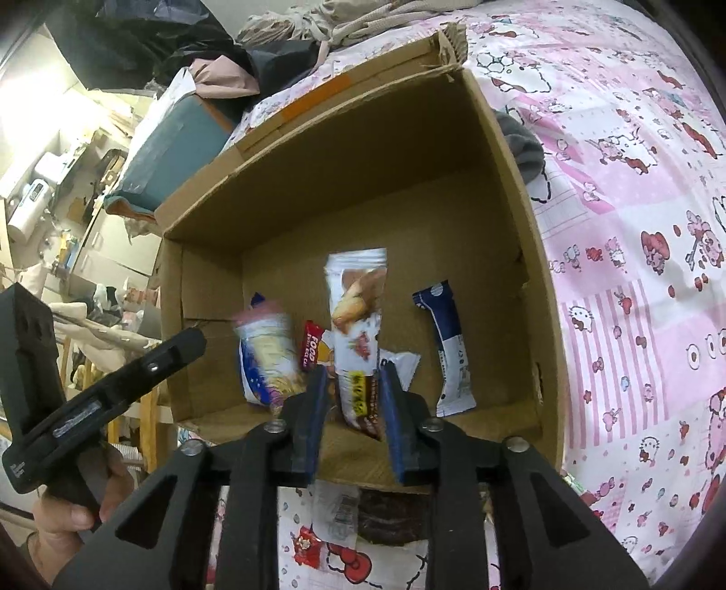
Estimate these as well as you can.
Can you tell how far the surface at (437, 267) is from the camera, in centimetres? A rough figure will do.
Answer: 19
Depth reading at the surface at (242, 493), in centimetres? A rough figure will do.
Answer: 5
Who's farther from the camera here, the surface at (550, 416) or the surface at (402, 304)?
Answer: surface at (402, 304)
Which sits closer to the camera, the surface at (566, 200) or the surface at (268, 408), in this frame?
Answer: surface at (566, 200)
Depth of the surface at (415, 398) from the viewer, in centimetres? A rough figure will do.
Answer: 9
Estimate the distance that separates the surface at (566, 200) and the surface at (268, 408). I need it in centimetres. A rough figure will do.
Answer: 32
